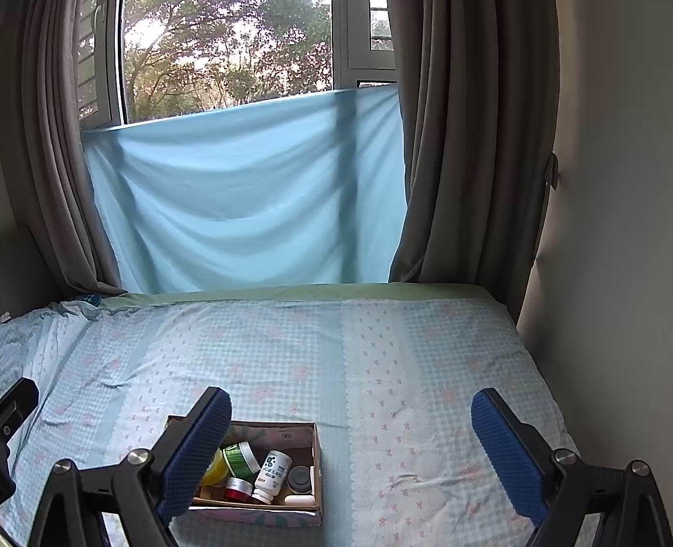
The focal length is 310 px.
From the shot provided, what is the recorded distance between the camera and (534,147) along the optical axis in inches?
28.88

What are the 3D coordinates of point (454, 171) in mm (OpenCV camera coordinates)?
(328, -294, 791)

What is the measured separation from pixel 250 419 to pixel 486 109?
100.6 centimetres

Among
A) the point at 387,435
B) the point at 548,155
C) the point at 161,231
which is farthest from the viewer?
the point at 161,231

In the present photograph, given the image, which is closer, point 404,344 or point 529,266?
point 404,344

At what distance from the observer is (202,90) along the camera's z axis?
2.963 feet

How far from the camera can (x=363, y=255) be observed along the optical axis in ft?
3.998

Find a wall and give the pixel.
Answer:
(649,264)

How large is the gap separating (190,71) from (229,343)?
3.219 feet

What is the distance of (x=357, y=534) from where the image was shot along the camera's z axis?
39.4 centimetres

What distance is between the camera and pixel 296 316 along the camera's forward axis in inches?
35.27

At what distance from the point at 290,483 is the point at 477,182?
90.7 centimetres

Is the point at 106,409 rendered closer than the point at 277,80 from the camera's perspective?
Yes

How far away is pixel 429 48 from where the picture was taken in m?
0.619

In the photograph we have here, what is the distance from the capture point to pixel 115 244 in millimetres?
1157

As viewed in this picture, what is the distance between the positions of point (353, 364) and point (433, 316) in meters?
0.284

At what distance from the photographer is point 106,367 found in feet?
2.402

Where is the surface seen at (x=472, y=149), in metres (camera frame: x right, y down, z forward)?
(0.383, -0.366, 0.775)
